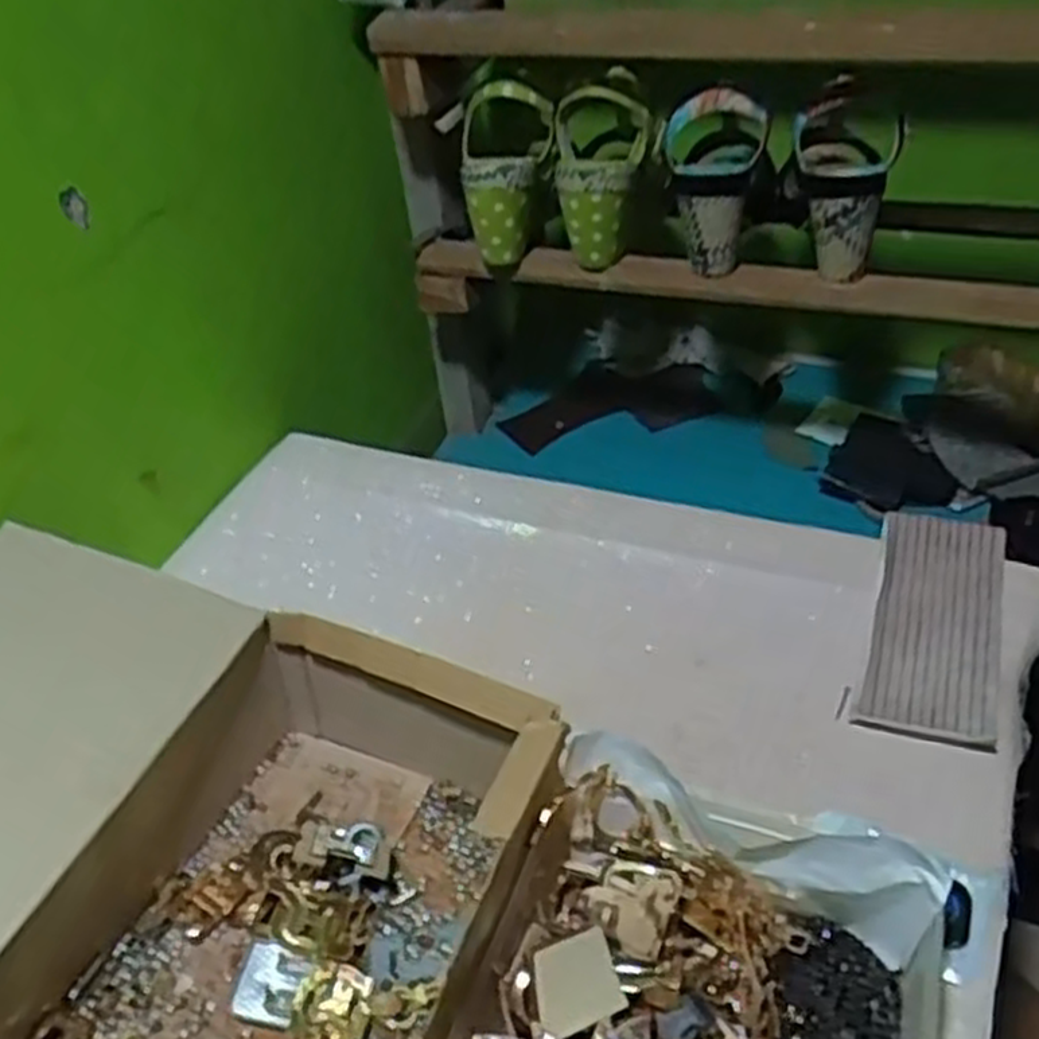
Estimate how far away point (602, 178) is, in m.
0.824
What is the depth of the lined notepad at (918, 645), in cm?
68.1
